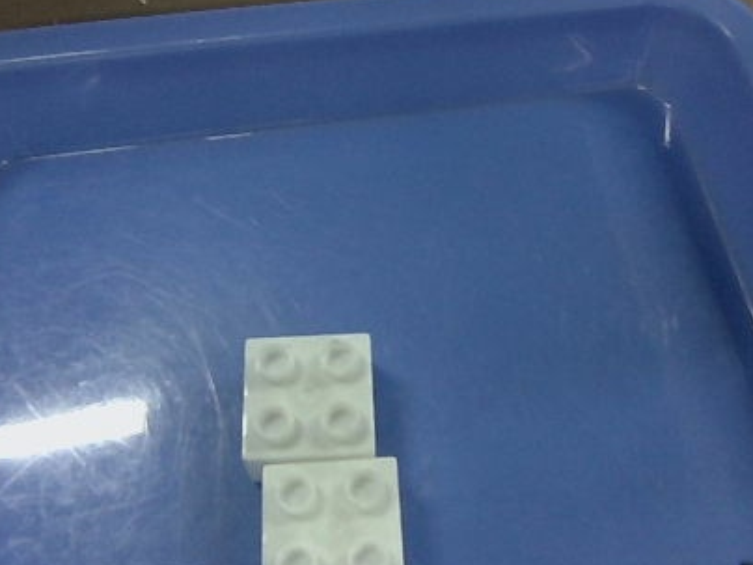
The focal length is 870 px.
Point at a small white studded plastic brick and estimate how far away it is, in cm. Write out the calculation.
Pixel: (330, 513)
Edge pixels: (264, 541), (402, 532)
Size in the image = √((402 - 264)² + (541 - 532)²) = 138 px
True size ≈ 3.2 cm
Distance from the camera = focal length × true size / size in the image = 870 × 3.2 / 138 = 20.2 cm
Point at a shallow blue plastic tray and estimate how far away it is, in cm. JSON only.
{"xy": [657, 377], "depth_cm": 24.1}
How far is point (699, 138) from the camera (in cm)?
27.1
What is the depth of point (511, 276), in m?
0.255
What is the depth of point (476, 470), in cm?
22.7
